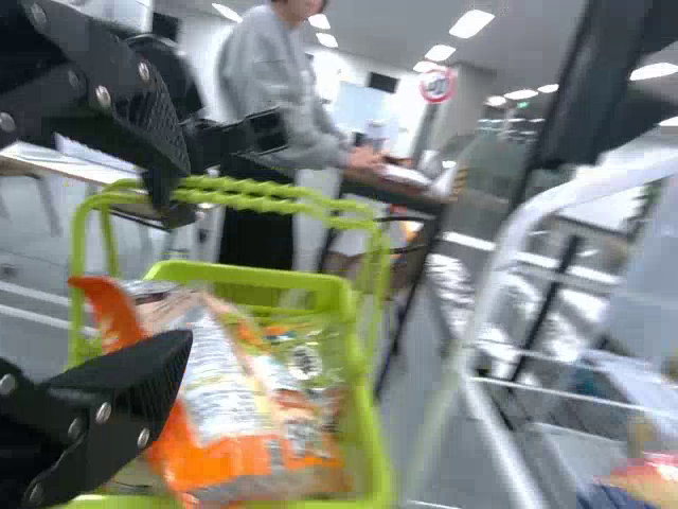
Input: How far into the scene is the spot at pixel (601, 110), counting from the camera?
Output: about 1596 millimetres
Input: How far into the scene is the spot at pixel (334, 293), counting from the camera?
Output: about 625 millimetres
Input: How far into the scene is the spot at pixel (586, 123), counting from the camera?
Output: about 1632 millimetres
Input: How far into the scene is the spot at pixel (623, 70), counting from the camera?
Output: about 1535 millimetres
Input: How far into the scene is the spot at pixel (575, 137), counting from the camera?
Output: about 1657 millimetres
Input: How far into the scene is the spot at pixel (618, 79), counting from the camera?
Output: about 1548 millimetres
